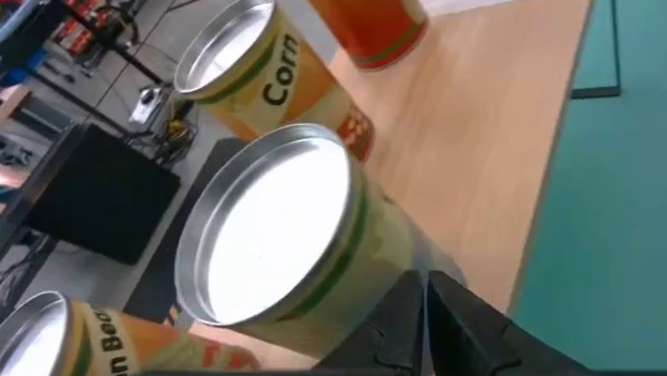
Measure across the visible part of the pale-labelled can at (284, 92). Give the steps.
Physical size ~ 6.0 cm
Edges: (234, 132), (321, 63)
Apparent size = sqrt((321 - 234)**2 + (132 - 63)**2) = 111 px
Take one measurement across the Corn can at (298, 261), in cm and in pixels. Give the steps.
Physical size ~ 5.7 cm
Edges: (228, 326), (379, 187)
Apparent size = sqrt((379 - 228)**2 + (326 - 187)**2) = 205 px
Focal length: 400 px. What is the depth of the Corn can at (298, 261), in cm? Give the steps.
Depth = focal length * physical size / apparent size = 400 * 5.7 / 205 = 11.1 cm
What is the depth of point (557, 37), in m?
0.23
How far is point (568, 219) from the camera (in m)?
0.32
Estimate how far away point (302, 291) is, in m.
0.10
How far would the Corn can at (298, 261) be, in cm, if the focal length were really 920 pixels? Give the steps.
Depth = focal length * physical size / apparent size = 920 * 5.7 / 205 = 25.6 cm
